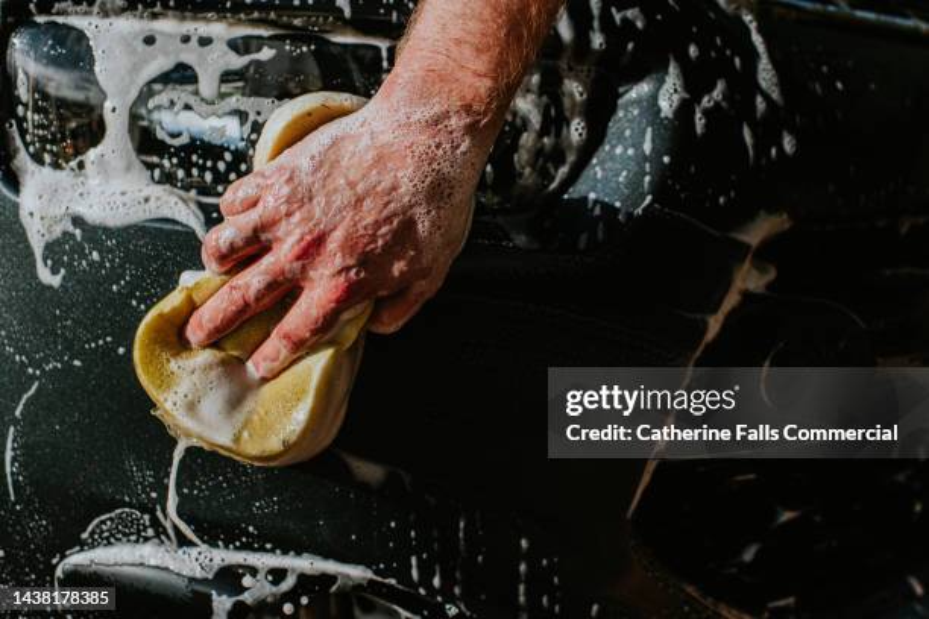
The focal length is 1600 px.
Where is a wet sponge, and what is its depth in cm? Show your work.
Position in the image: (222, 372)
Edges: (231, 454), (304, 96)
Size in pixels = sqrt((304 - 231)**2 + (454 - 96)**2) = 365 px
Actual size ~ 19.5 cm
Depth = focal length * actual size / size in pixels = 1600 * 19.5 / 365 = 85.5 cm
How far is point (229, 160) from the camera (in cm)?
90.0
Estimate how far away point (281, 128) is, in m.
0.848
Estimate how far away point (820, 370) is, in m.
0.951
